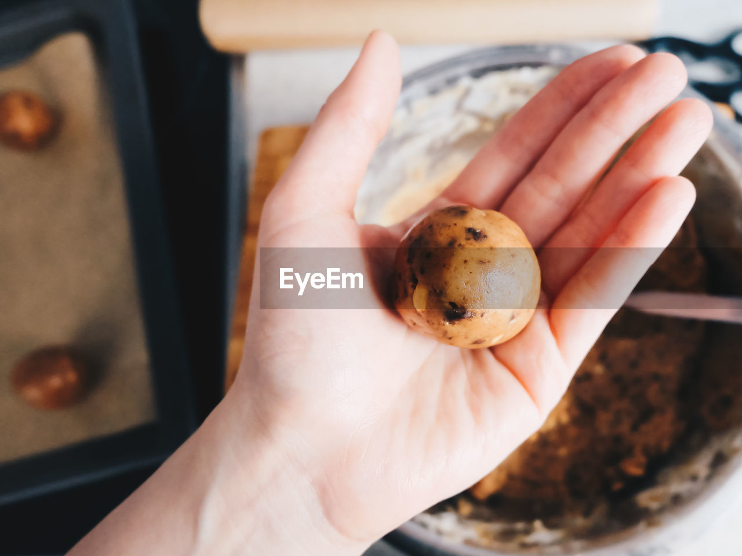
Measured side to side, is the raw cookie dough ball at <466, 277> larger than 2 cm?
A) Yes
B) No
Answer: A)
